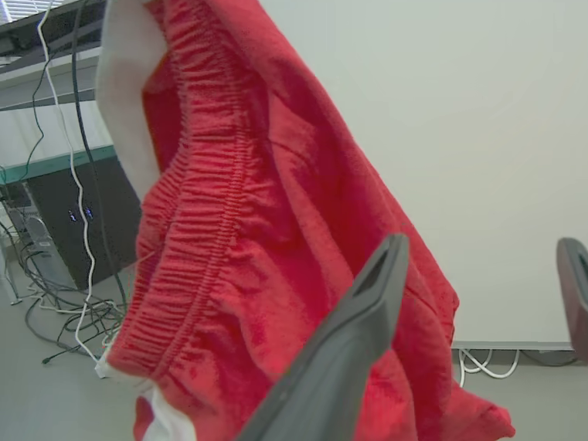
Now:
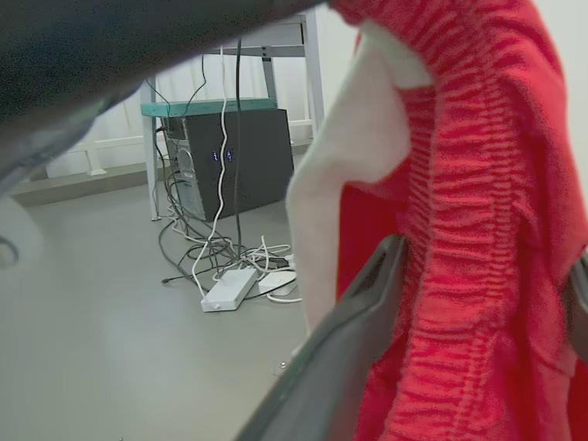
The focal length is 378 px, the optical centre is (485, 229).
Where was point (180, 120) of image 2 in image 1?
[20, 185]
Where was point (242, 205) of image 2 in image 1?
[118, 263]
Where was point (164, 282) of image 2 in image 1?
[44, 362]
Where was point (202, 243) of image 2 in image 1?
[80, 313]
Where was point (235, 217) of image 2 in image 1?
[114, 277]
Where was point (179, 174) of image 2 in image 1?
[33, 245]
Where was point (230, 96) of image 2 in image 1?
[77, 148]
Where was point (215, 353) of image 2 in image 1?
[123, 412]
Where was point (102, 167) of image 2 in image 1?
out of view
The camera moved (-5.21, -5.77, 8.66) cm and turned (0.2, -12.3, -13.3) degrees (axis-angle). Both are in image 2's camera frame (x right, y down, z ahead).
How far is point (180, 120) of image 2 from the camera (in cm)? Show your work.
In image 1: (20, 185)
Lens distortion: too large to triangulate
Depth ≈ 141.3 cm
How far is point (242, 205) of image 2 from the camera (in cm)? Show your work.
In image 1: (118, 263)
Lens distortion: too large to triangulate
Depth ≈ 178.1 cm
